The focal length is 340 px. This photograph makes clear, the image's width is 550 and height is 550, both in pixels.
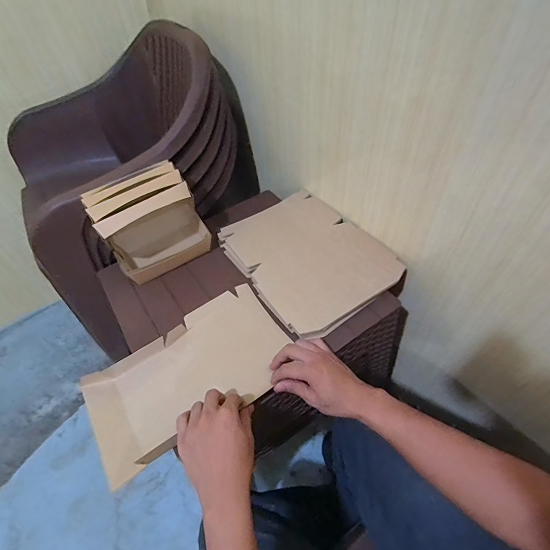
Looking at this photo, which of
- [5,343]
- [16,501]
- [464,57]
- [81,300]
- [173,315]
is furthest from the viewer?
[5,343]

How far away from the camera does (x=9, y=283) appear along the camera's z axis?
1269 millimetres

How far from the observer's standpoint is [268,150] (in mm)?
854

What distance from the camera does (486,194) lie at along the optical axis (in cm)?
45.5

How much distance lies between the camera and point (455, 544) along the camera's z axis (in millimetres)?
456

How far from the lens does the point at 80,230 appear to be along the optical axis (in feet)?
2.248

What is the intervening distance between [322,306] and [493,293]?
0.882 feet

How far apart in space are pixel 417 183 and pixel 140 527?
1090 mm

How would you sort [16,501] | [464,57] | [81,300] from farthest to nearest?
1. [16,501]
2. [81,300]
3. [464,57]

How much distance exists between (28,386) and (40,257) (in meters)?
0.751

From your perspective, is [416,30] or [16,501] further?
[16,501]

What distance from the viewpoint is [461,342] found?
0.631 m

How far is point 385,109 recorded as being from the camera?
52.0 centimetres

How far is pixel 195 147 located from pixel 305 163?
0.808 ft

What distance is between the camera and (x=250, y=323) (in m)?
0.613

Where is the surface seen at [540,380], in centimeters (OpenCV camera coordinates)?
(41.9, 16.6, 53.5)

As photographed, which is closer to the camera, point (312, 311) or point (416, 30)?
point (416, 30)

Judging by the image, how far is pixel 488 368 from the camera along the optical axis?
1.992ft

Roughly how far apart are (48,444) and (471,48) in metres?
1.403

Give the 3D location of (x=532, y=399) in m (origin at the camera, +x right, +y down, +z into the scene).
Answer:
(0.427, 0.206, 0.563)

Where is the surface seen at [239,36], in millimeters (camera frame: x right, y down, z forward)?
(-77, -515, 733)

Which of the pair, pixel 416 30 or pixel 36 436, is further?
pixel 36 436

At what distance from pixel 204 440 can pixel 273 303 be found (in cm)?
26.5
